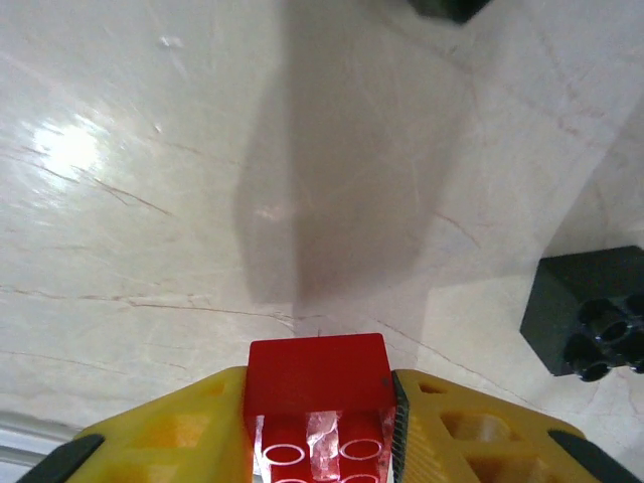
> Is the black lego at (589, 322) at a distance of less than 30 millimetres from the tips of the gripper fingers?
No.
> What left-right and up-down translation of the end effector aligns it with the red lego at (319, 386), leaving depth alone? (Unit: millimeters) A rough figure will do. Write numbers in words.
Left one millimetre / up nine millimetres.
